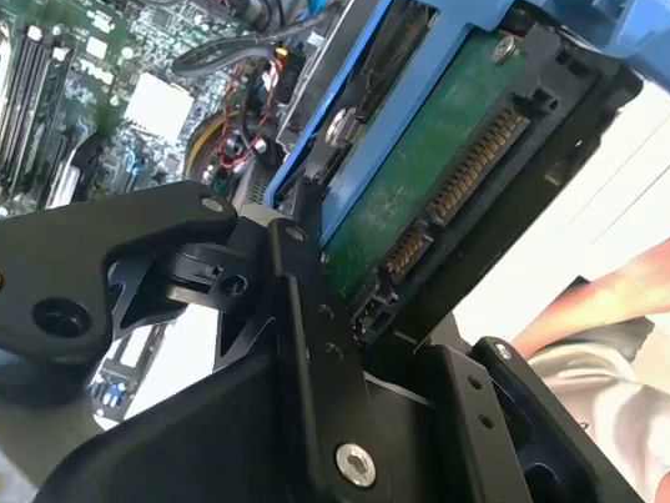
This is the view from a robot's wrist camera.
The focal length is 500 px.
Query: I'd like to know the distance between the spot at pixel (431, 241) and the disk located at (426, 176). I need it in metres.
Result: 0.014 m
Query: Of the spot at pixel (366, 313) and the spot at pixel (333, 362), is the latter farther from the camera? Write 1 for yes and 0 for no.
Result: 0
Query: Distance from camera to the spot at pixel (587, 104): does it exceed 0.2 m? Write 1 for yes and 0 for no.
Result: 0
Query: How much is the distance from the spot at pixel (366, 313) to the spot at pixel (144, 229), in metres?
Result: 0.051 m
Query: Distance from camera: which is greater, the spot at pixel (34, 87) or the disk located at (426, 176)?
Result: the spot at pixel (34, 87)
Query: What's the distance to the spot at pixel (431, 241) from the camera position, in metres?
Result: 0.103 m
